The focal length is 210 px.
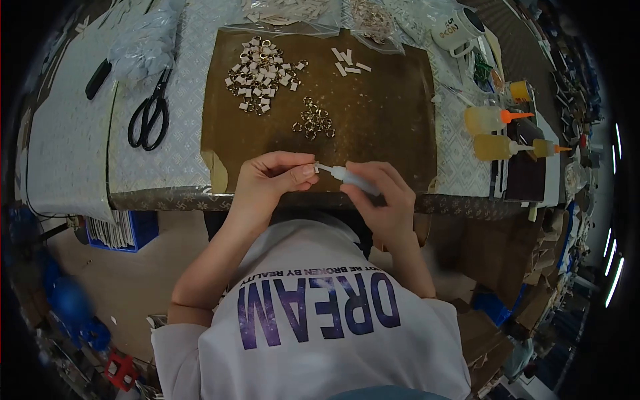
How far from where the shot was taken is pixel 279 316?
0.554ft

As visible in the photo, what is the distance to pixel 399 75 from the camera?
12.87 inches

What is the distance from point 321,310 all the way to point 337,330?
0.027 metres

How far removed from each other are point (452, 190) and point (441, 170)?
62 millimetres

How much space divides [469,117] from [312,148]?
0.421 meters

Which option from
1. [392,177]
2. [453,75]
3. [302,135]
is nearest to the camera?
[392,177]

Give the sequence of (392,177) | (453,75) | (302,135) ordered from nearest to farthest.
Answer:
(392,177) → (302,135) → (453,75)

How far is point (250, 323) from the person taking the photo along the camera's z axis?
161mm

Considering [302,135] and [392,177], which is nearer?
[392,177]

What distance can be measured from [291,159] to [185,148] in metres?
0.212

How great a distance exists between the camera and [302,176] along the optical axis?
0.245 metres

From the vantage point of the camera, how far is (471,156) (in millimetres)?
399

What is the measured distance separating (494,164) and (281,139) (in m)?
0.580

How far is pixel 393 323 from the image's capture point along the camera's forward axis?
0.188 m

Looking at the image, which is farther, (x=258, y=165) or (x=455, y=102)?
(x=455, y=102)

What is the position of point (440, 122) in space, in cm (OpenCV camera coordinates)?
(27.8, -18.6, 36.5)

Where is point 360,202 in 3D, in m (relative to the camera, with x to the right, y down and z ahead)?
(0.056, -0.006, 0.254)

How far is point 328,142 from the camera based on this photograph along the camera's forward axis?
1.085ft

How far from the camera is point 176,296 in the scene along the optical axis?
254mm

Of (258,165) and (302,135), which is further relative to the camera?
(302,135)

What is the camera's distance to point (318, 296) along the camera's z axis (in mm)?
198

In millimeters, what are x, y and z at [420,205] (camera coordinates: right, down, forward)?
(220, -3, 391)

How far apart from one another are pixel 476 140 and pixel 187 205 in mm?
677
